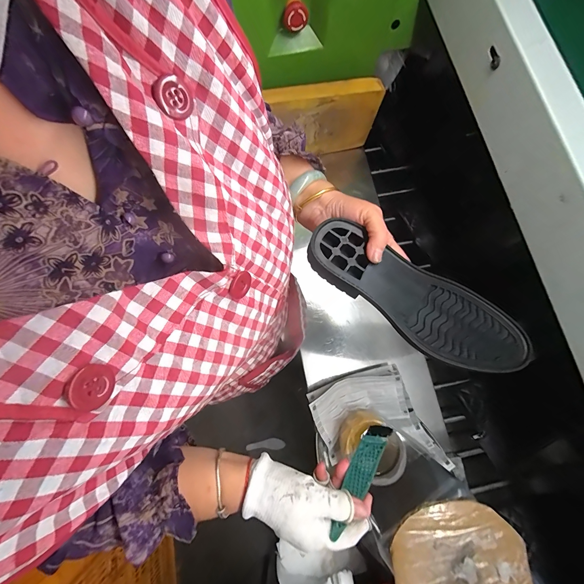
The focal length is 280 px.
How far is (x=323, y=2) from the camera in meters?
0.429

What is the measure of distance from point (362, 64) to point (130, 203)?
0.575m

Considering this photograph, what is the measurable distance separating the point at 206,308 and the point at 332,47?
54.8cm

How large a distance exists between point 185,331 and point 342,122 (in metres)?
0.575

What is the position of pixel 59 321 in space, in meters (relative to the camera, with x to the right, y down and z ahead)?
(-0.113, 0.014, 0.136)

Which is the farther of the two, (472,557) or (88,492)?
(472,557)

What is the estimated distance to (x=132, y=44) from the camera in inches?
6.07

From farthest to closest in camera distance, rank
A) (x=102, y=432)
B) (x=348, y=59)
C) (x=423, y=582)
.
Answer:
(x=348, y=59), (x=423, y=582), (x=102, y=432)

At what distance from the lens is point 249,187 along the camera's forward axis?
22.8 cm

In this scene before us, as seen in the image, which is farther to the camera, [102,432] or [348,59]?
[348,59]

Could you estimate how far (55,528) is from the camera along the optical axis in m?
0.149

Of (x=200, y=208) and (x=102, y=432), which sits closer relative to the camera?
(x=102, y=432)

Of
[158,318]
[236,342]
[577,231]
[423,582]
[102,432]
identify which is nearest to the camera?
[102,432]

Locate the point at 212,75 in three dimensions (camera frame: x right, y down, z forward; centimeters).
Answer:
(-5.1, -14.0, 18.1)

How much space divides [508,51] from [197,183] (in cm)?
38.2

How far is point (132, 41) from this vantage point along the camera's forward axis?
15.4 cm

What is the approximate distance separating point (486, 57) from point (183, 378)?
48.6 cm

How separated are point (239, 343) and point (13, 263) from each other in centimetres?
14.5

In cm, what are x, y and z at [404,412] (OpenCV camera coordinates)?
(19.5, 20.9, 48.7)

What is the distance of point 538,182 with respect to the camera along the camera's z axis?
30.1cm

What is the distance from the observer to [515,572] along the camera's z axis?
0.972ft

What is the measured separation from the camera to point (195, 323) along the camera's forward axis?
0.656ft

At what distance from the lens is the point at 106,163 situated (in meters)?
0.167
